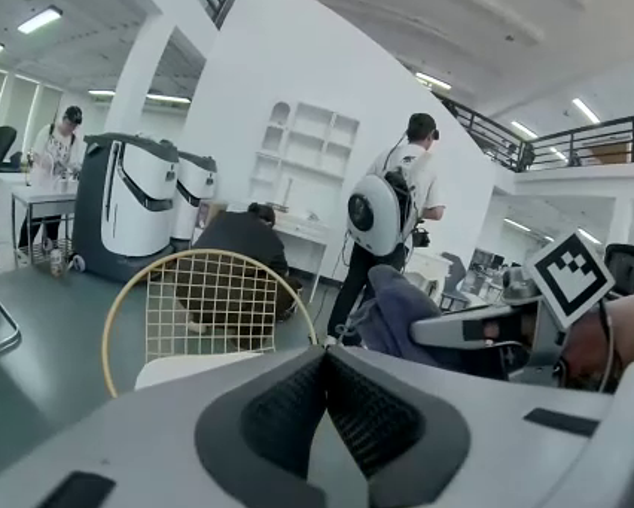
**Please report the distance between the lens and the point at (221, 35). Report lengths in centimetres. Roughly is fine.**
197 centimetres from the camera.

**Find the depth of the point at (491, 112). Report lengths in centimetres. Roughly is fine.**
Roughly 469 centimetres from the viewpoint.

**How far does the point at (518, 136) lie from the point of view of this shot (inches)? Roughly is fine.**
Roughly 136 inches.

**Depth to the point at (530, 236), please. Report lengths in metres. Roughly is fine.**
Around 5.57 metres.

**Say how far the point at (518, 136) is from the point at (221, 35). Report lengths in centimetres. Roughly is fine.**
About 579 centimetres.

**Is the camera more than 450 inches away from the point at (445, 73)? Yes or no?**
No

